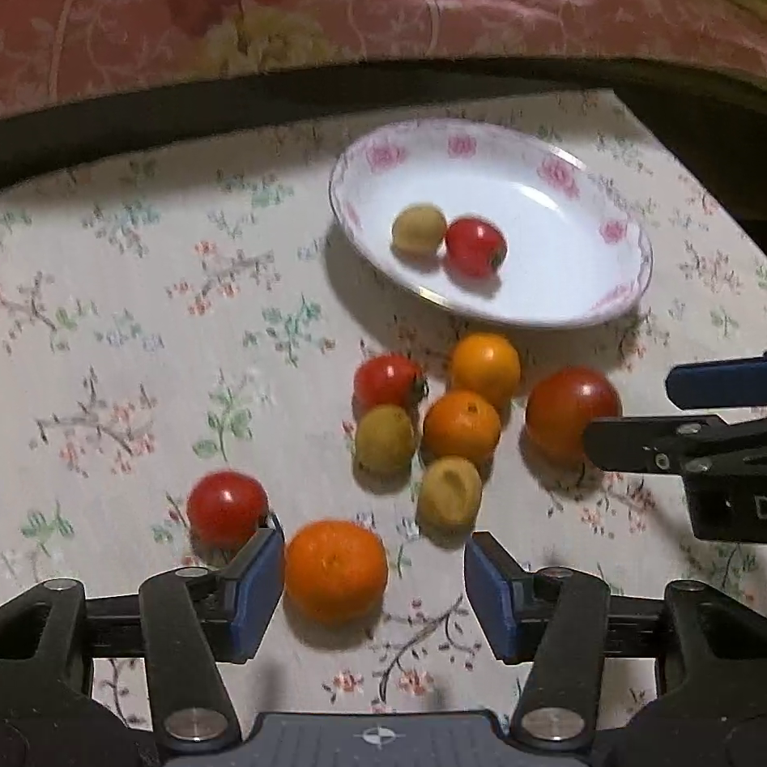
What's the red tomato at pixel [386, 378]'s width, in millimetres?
About 29 millimetres
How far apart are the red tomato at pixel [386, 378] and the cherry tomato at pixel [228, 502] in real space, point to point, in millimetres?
About 82 millimetres
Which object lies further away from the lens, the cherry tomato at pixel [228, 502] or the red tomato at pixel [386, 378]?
The red tomato
